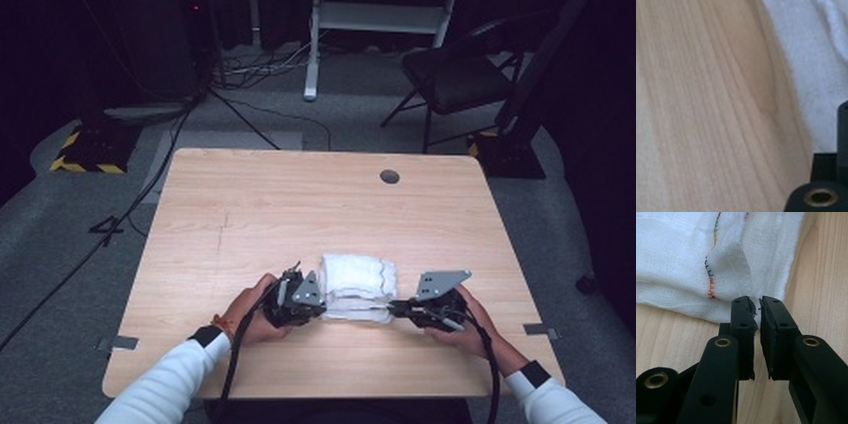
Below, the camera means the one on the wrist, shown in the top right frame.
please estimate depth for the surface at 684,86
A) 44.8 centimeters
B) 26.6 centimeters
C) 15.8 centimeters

C

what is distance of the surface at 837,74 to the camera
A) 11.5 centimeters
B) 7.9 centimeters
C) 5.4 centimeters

A

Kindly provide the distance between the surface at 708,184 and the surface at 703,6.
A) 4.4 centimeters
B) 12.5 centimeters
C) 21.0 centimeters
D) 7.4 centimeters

D

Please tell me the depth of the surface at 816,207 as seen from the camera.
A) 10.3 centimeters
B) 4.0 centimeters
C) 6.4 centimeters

C

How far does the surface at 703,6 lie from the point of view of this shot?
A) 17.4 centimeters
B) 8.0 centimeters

A

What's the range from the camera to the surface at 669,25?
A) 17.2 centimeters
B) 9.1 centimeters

A

